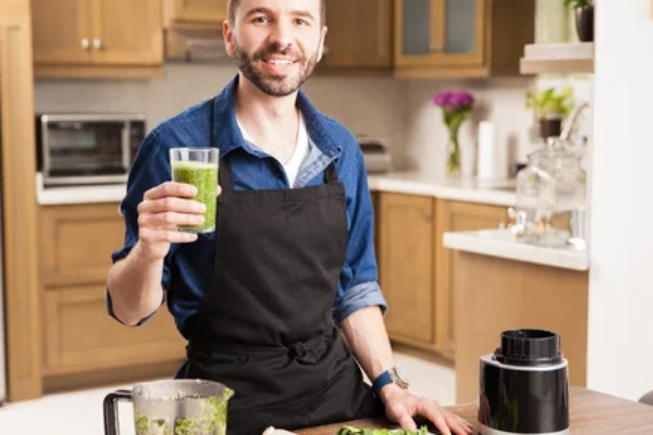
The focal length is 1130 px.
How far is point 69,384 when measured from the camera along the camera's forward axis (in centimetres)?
527

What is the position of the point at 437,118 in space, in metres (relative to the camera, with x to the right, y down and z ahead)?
(0.64, -0.57, 6.51)

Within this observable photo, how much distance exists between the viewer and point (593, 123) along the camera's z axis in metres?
3.32

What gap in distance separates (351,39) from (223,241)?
4.46 metres

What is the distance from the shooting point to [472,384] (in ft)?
12.3

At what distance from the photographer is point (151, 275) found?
5.62 feet

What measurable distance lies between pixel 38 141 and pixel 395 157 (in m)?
2.23

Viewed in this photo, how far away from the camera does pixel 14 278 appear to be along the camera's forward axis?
495cm

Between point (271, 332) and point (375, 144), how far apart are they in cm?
433

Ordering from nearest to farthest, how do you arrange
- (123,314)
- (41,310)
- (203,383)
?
(203,383) < (123,314) < (41,310)

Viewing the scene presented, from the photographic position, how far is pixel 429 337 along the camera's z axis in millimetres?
5674

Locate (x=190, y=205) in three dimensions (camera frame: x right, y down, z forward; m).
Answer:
(-0.18, -0.02, 1.53)

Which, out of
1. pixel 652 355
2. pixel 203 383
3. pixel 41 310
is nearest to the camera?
pixel 203 383

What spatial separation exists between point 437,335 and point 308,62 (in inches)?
152

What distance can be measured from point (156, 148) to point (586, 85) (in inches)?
149

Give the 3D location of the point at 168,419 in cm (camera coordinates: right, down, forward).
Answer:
(-19, 24, 135)

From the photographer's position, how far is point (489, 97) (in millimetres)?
6037

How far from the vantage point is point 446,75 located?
230 inches

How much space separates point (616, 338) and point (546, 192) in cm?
54

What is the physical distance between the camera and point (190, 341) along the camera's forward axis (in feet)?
6.50

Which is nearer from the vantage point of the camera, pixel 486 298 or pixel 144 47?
pixel 486 298

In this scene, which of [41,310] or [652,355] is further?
[41,310]
